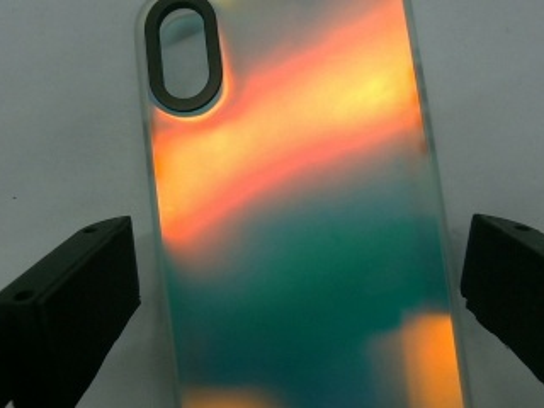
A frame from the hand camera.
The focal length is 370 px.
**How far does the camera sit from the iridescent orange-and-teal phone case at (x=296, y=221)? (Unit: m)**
0.104 m

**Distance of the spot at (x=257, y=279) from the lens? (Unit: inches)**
4.1 in

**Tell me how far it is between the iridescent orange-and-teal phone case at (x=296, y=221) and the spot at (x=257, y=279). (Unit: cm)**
2.0 cm

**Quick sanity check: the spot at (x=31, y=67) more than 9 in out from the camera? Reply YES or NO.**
NO

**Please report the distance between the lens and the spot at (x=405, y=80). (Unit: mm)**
105 mm

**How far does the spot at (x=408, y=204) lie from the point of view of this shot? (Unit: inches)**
4.1 in

